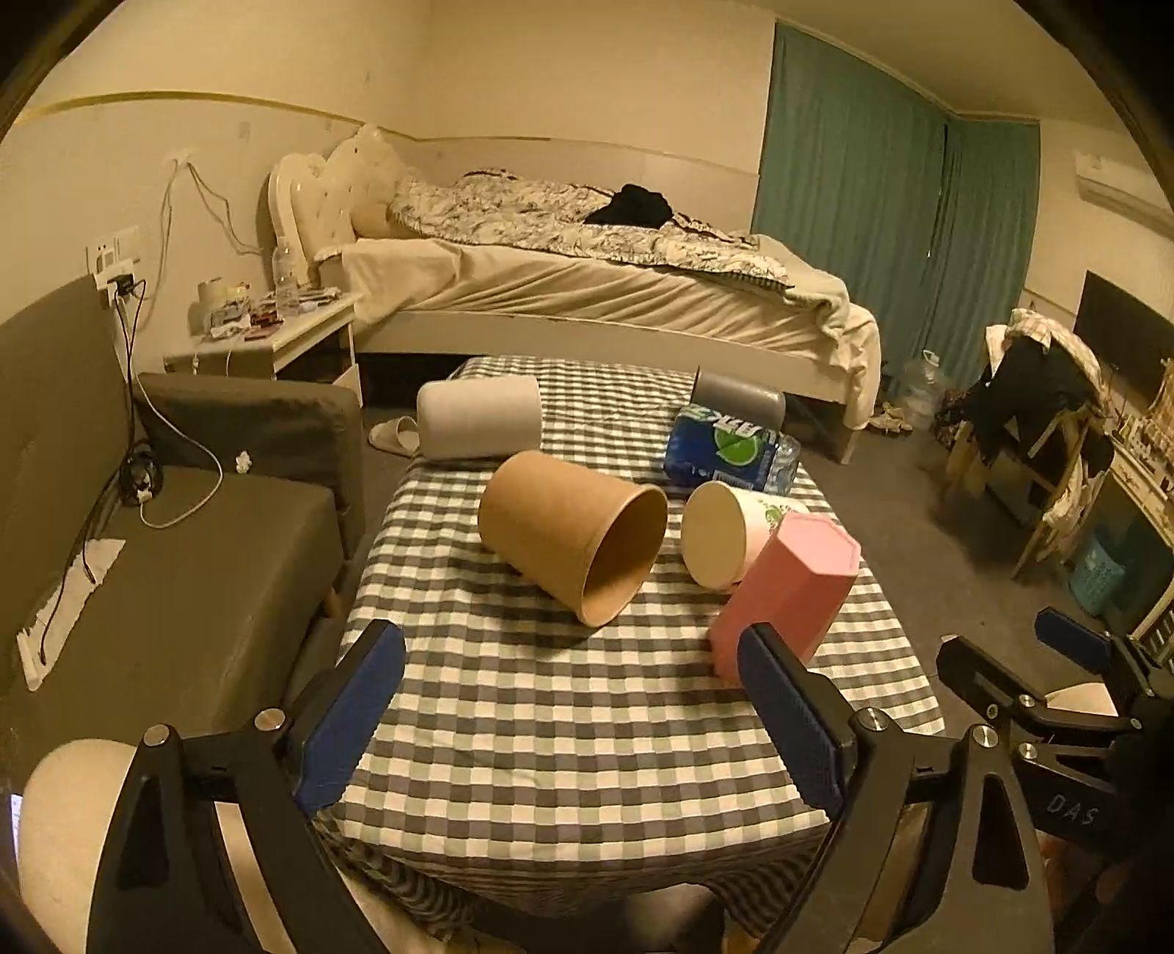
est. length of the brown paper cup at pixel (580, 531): 12 cm
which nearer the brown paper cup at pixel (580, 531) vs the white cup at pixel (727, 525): The brown paper cup
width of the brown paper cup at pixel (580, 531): 7 cm
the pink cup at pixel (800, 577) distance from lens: 19 cm
